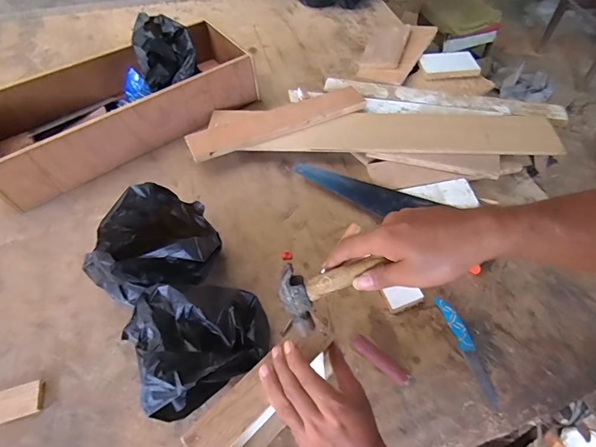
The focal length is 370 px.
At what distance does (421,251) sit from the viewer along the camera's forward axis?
1.085 feet

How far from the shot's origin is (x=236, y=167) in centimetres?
80.3

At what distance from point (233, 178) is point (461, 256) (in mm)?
559

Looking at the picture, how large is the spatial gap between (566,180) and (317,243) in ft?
5.647

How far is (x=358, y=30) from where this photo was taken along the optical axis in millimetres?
1115

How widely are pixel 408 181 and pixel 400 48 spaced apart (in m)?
0.426

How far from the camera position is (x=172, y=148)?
2.790 feet

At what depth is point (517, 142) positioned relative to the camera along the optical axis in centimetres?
76.2

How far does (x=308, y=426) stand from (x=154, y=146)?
675 millimetres

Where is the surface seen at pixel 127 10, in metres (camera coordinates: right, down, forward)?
(-0.514, -0.650, 1.189)

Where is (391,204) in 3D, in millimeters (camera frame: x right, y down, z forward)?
(185, -38, 710)

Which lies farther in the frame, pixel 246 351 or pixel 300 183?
pixel 300 183

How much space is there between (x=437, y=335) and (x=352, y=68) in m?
0.739

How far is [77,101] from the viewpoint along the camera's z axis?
2.917 ft

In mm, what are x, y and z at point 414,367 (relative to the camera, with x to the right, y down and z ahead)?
(183, 223, 558)

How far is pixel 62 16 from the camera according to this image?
1180 mm

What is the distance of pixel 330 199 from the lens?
29.64 inches

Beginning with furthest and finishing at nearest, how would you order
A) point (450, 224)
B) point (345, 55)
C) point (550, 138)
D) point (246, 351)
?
point (345, 55) → point (550, 138) → point (246, 351) → point (450, 224)

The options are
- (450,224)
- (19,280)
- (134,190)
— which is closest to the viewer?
(450,224)

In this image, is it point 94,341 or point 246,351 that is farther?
point 94,341

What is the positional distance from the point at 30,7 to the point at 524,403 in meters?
1.596

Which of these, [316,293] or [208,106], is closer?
[316,293]

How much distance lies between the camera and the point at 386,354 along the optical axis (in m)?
0.569
